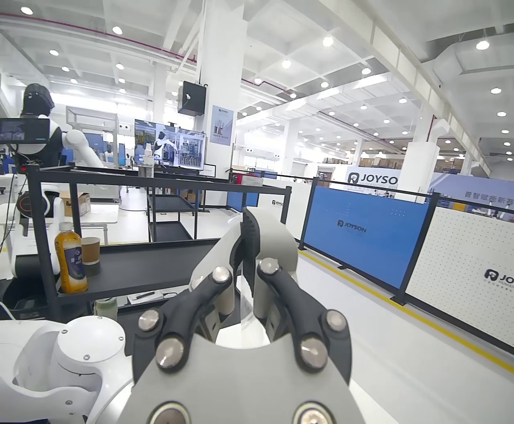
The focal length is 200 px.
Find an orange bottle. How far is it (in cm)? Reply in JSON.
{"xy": [72, 257], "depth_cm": 51.5}
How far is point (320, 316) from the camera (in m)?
0.068
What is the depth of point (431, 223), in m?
1.734
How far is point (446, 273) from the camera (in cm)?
162.6
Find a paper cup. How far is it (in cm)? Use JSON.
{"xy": [91, 249], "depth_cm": 66.8}
